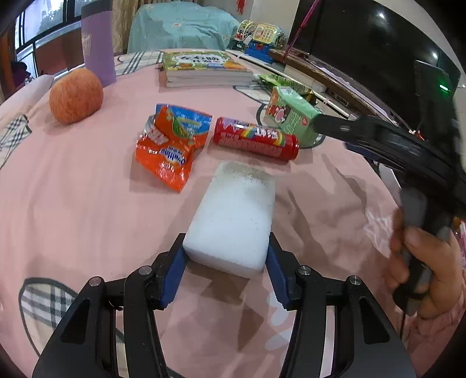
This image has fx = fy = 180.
If a cord tied at the lens exactly reached the red candy tube, would it be too short for the white foam block at [229, 231]?
No.
Using a heat-style depth colormap where near is light and far is dark, would the white foam block at [229, 231] or the red candy tube be the darker patch? Answer the white foam block at [229, 231] or the red candy tube.
The red candy tube.
